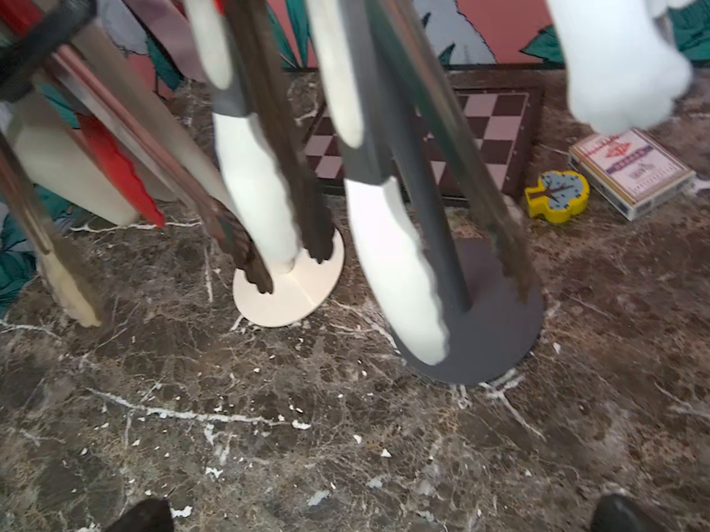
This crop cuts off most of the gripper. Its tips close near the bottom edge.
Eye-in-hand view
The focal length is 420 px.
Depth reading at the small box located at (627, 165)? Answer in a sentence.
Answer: The small box located at (627, 165) lies at roughly 38.8 cm from the camera.
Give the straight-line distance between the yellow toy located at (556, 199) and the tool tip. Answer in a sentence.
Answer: The separation between the fingertips and the yellow toy located at (556, 199) measures 36.9 cm.
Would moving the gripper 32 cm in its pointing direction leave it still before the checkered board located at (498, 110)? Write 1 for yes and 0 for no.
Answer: 1
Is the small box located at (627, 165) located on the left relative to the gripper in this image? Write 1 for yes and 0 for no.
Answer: 0
